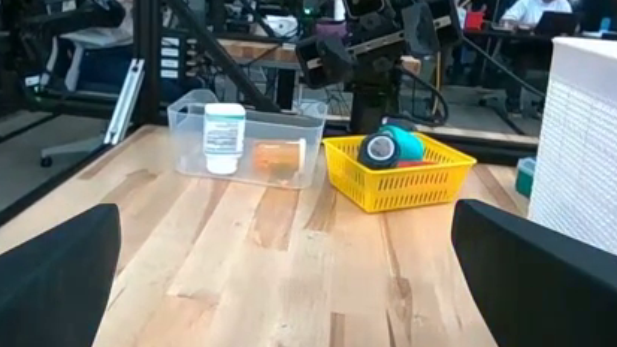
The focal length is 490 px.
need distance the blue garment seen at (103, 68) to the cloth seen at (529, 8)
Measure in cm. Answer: Just about 310.8 cm.
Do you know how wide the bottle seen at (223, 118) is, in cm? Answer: I'd say 4.7 cm.
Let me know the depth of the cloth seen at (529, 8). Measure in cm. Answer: About 360.6 cm.
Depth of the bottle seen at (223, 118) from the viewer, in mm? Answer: Maybe 583 mm.
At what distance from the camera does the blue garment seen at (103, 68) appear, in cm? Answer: 246.2 cm, roughly.
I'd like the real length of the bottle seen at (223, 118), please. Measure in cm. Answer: close to 8.7 cm
